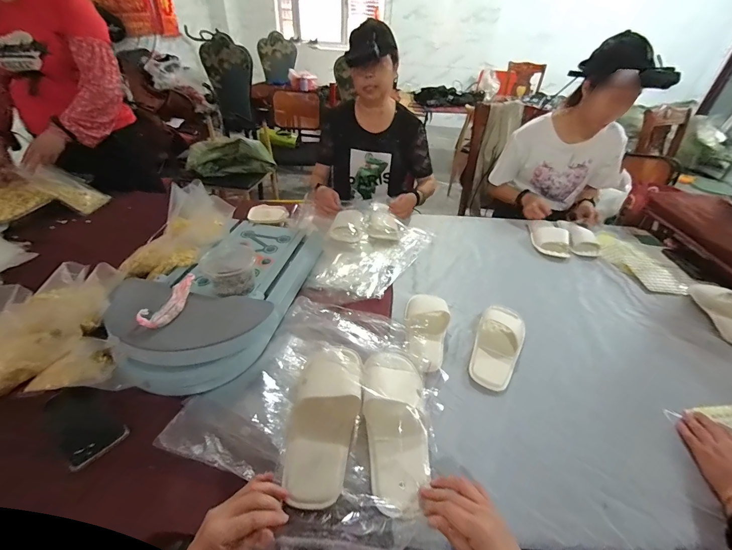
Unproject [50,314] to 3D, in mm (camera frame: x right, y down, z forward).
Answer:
(-582, 73, 594)

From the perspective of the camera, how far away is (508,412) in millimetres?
580

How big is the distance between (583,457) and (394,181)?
100.5 centimetres

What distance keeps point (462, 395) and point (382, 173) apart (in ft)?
2.857

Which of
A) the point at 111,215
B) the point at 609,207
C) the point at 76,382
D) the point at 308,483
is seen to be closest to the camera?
the point at 308,483

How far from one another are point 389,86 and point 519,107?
2.114 ft

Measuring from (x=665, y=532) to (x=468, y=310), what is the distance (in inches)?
18.75

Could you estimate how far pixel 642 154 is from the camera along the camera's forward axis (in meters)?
1.479

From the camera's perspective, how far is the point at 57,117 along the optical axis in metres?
0.972

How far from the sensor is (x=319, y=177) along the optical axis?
4.303 feet

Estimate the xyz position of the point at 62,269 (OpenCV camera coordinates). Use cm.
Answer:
(-56.8, -1.1, 60.2)

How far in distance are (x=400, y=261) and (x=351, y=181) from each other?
48.8 cm

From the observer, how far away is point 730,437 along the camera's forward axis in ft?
1.667

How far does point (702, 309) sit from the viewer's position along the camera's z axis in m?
0.795

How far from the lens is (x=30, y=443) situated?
1.635 feet

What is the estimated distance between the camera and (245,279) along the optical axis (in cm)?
68.1

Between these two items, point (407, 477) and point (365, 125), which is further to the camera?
point (365, 125)

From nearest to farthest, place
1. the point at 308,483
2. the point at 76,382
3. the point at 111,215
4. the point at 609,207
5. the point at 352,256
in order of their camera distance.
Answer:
1. the point at 308,483
2. the point at 76,382
3. the point at 352,256
4. the point at 111,215
5. the point at 609,207

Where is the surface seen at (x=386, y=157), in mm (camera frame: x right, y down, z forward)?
(76, -440, 1204)

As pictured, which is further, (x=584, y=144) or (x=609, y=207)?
(x=609, y=207)

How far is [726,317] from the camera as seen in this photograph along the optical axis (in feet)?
2.486

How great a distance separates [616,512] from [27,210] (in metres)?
1.567

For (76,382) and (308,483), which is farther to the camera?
(76,382)
